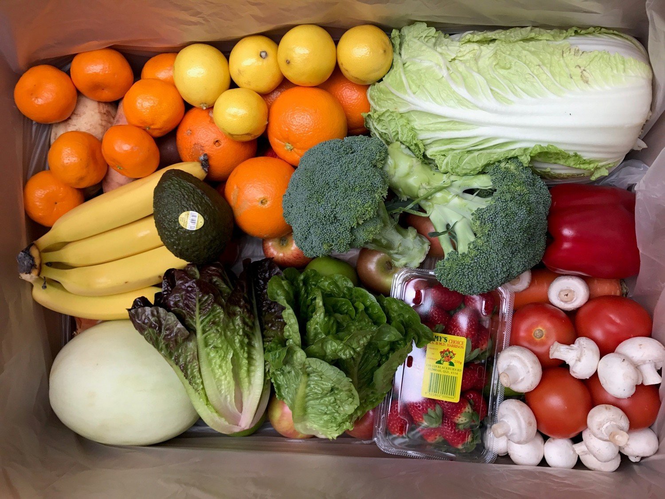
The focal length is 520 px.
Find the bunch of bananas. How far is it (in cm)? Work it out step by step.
Pixel: (102, 252)
Opposite edges: (38, 303), (206, 170)
Size in pixels = sqrt((206 - 38)^2 + (303 - 170)^2) = 214 px
Physical size: about 22.0 cm
Depth = focal length * physical size / size in pixels = 520 * 22.0 / 214 = 53.5 cm
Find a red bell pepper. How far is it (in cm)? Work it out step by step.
Pixel: (592, 231)
Opposite edges: (561, 184), (623, 278)
Size in pixels = sqrt((623 - 561)^2 + (278 - 184)^2) = 113 px
Physical size: about 11.2 cm
Depth = focal length * physical size / size in pixels = 520 * 11.2 / 113 = 51.5 cm
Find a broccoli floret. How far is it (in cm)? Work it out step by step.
Pixel: (478, 219)
Opposite edges: (389, 159), (539, 260)
Size in pixels = sqrt((539 - 389)^2 + (260 - 159)^2) = 181 px
Physical size: about 16.8 cm
Depth = focal length * physical size / size in pixels = 520 * 16.8 / 181 = 48.3 cm
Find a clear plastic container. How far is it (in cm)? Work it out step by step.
Pixel: (442, 375)
Opposite edges: (432, 457), (459, 295)
Size in pixels = sqrt((459 - 432)^2 + (457 - 295)^2) = 164 px
Physical size: about 17.1 cm
Depth = focal length * physical size / size in pixels = 520 * 17.1 / 164 = 54.2 cm
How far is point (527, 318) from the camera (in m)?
0.529
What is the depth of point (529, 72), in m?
0.469
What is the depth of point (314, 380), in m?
0.448
